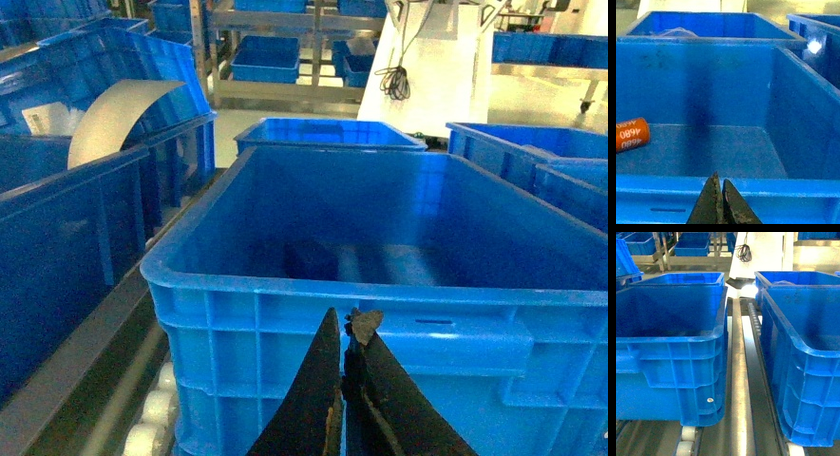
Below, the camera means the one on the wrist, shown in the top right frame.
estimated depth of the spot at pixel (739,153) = 0.547m
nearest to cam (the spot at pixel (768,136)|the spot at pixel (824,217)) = The spot at pixel (824,217)
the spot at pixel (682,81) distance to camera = 0.587m
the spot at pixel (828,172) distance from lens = 0.345m
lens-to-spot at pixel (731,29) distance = 1.037m
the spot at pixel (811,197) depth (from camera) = 0.190m
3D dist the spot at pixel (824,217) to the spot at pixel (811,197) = 0.018m
